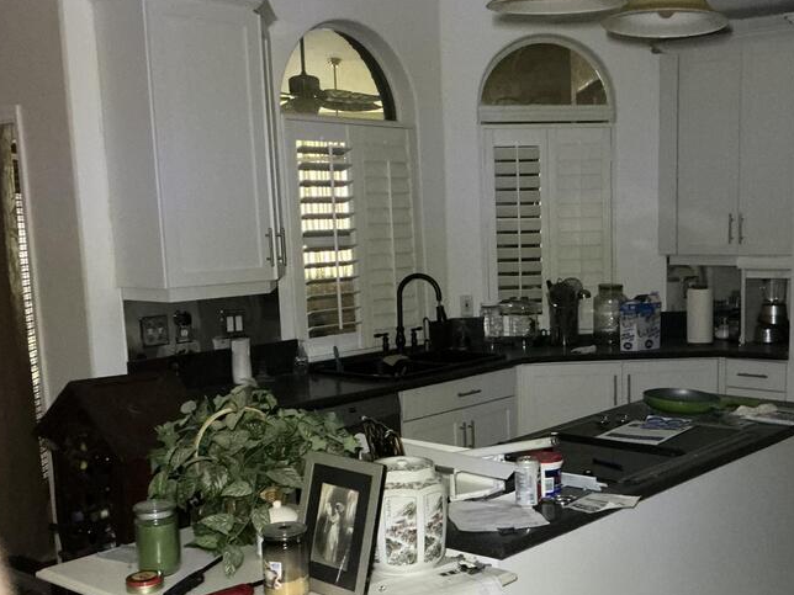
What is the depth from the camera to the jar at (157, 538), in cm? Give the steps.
Opposite edges: (158, 499), (163, 578)
Actual size parallel to the image plane ≈ 18.1 cm
Apparent size = √((163 − 158)² + (578 − 499)²) = 79 px
Focal length ≈ 1020 px
Depth = focal length × actual size / apparent size = 1020 × 18.1 / 79 = 233.7 cm
